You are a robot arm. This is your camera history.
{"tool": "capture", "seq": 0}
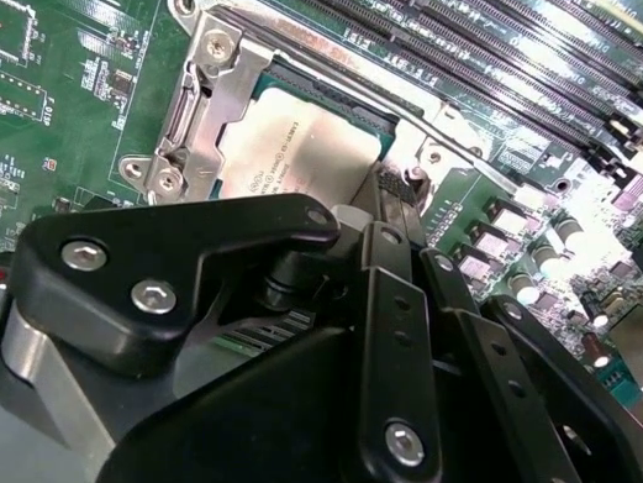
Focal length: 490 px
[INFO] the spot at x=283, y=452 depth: 2.5 inches
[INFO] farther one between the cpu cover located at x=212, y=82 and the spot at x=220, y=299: the cpu cover located at x=212, y=82
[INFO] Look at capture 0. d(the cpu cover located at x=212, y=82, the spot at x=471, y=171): 3.3 inches
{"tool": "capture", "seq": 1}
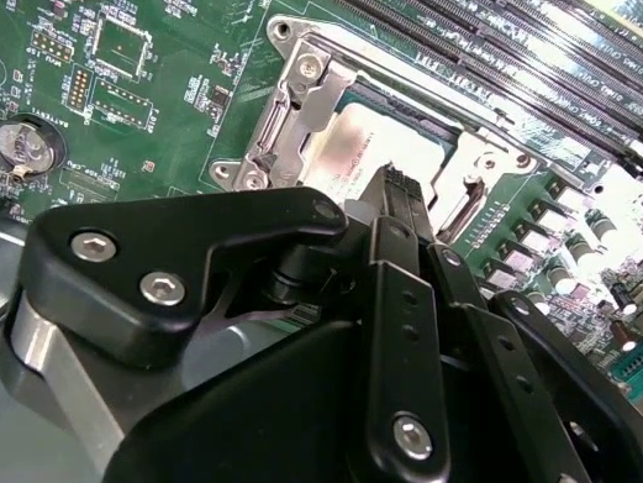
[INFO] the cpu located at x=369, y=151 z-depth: 6.5 inches
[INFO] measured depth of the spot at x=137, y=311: 2.7 inches
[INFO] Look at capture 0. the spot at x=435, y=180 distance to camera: 5.9 inches
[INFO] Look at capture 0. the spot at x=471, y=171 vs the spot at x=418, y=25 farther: the spot at x=471, y=171
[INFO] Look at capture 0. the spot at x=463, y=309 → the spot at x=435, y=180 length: 2.3 inches
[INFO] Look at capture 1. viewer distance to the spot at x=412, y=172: 6.6 inches
